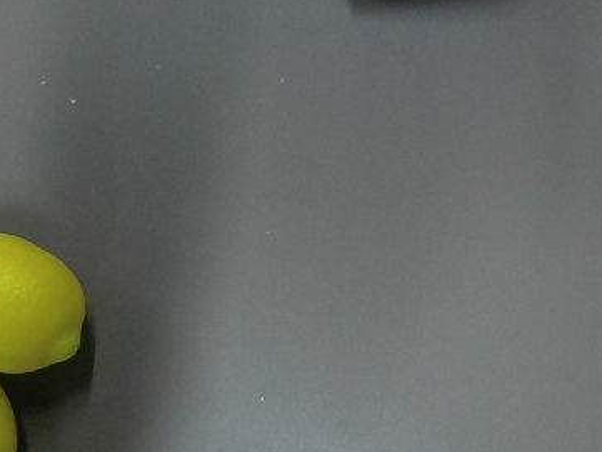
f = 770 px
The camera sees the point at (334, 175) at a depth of 17 in.
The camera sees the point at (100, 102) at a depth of 18 in.
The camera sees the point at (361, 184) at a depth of 17 in.
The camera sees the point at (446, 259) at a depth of 17 in.
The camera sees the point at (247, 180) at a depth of 18 in.
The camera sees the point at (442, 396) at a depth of 17 in.
